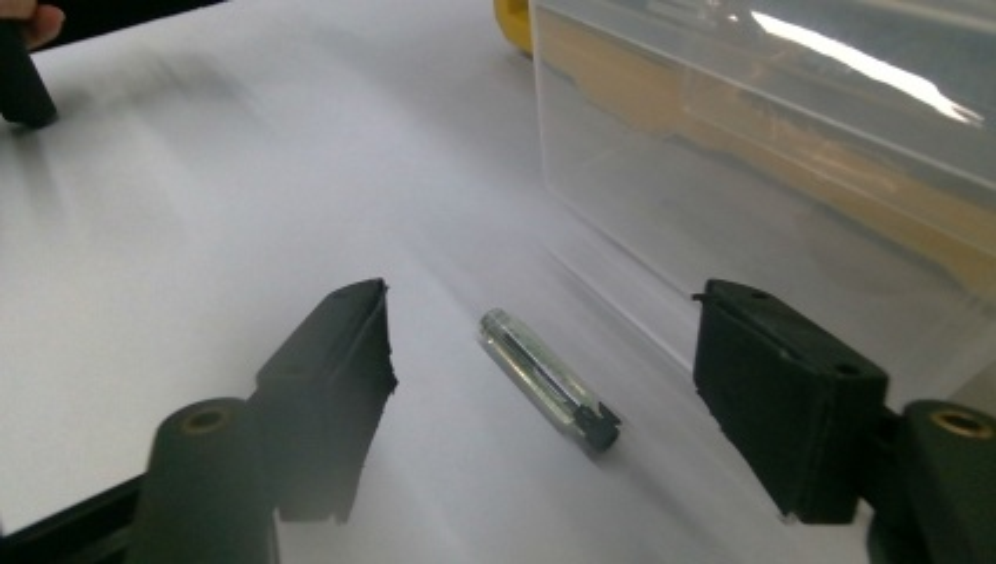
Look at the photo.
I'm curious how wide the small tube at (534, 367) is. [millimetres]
14mm

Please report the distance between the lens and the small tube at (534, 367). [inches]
5.8in

